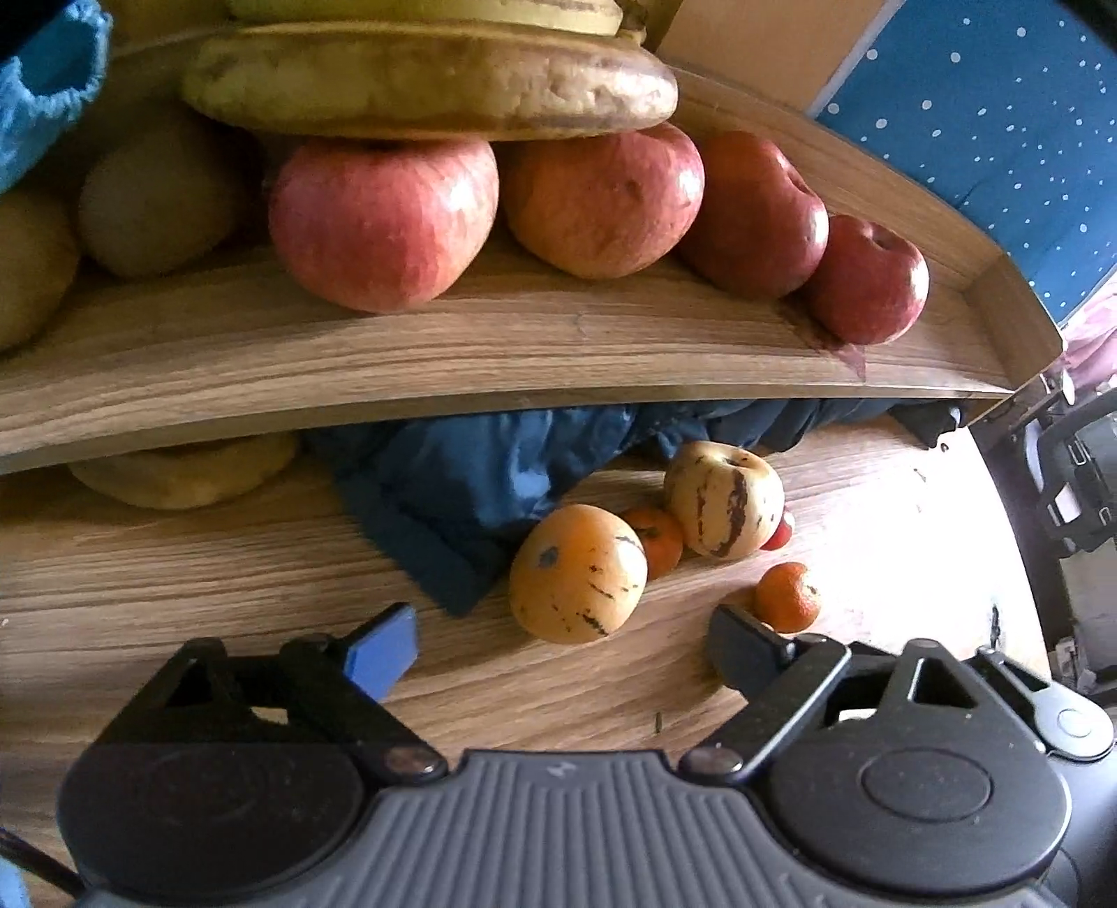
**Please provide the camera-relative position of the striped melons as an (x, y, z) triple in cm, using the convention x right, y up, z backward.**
[0.3, -2.7, -15.5]

